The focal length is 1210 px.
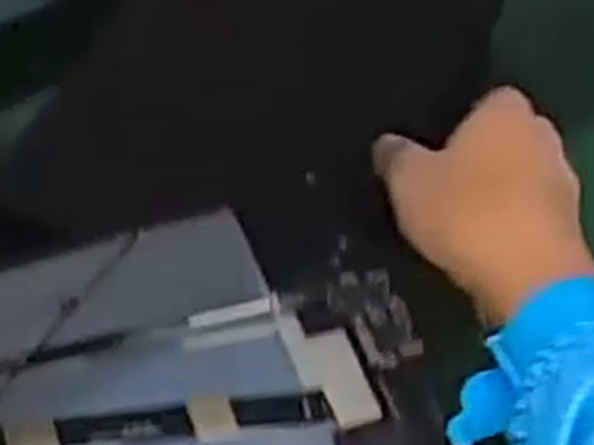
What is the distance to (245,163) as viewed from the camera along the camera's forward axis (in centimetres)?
50.1

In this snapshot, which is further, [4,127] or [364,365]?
[4,127]

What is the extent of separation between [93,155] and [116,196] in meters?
0.027

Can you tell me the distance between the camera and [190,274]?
0.459 m

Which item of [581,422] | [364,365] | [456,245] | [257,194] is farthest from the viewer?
[257,194]

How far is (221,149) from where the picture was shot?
506 millimetres

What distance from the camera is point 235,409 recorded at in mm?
424

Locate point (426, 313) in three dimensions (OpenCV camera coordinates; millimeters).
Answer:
(48, 34, 455)

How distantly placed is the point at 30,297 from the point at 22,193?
0.061m

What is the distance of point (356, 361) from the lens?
1.440 feet

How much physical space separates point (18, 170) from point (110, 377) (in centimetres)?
12.2

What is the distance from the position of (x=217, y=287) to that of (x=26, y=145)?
12.3 centimetres

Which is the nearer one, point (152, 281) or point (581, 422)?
point (581, 422)

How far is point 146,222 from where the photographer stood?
48.4 cm

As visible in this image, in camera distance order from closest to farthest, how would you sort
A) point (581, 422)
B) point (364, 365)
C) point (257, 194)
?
1. point (581, 422)
2. point (364, 365)
3. point (257, 194)

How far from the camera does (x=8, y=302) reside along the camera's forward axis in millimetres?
452

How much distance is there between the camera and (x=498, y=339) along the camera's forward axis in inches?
14.65

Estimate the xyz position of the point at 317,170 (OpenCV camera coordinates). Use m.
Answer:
(0.008, -0.021, 0.493)

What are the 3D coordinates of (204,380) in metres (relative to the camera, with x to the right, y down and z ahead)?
(-0.033, 0.056, 0.429)

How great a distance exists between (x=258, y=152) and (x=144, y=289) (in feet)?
0.275

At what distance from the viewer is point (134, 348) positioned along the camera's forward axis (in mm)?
438

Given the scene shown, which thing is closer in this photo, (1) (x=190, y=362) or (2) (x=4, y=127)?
(1) (x=190, y=362)

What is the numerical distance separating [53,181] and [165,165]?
4.8cm
